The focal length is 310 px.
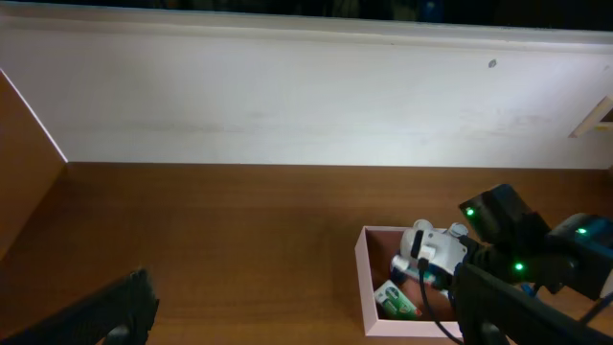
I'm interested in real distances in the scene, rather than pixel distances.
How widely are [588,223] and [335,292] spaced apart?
0.441 m

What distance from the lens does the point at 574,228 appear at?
0.334 metres

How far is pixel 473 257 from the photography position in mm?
456

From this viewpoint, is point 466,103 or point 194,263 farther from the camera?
point 466,103

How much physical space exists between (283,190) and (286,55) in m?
0.339

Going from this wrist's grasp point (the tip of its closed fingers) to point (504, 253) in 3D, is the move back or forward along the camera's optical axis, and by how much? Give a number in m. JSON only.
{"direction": "forward", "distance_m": 0.308}

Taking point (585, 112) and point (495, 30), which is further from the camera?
point (585, 112)

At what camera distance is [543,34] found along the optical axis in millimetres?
639

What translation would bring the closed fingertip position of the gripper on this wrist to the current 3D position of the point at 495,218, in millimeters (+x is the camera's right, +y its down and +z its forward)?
(242, 24, 302)

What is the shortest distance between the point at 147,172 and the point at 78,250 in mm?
244

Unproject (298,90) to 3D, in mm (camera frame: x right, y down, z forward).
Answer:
(-22, -189, 709)

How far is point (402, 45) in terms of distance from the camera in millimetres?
638

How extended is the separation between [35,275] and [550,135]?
1277mm

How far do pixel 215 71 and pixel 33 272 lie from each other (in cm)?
56.0

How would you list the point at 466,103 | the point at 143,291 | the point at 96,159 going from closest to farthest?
the point at 143,291
the point at 466,103
the point at 96,159

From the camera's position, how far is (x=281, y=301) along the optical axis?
2.049ft

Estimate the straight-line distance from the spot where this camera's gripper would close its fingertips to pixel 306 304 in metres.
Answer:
0.576

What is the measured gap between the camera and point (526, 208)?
0.390 metres

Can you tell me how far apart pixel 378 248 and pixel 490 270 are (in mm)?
285

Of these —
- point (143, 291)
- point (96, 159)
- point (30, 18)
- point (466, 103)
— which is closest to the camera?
point (143, 291)

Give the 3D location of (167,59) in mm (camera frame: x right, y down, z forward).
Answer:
(-294, -237, 645)

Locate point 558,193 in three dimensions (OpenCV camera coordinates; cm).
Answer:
(71.6, 5.6, 87.7)

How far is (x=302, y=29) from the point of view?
60.7 cm

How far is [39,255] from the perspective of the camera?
0.658m

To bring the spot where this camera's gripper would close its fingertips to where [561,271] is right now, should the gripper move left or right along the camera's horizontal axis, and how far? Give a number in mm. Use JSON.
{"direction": "right", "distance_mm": 271}

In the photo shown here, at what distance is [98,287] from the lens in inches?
24.38

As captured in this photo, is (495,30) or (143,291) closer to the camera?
(143,291)
